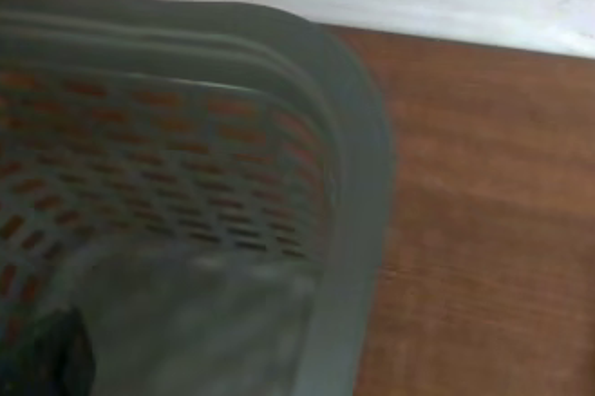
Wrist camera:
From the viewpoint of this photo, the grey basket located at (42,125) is 12.3 inches away.
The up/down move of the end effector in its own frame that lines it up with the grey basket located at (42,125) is 2.5 inches down.
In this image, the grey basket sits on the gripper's left.
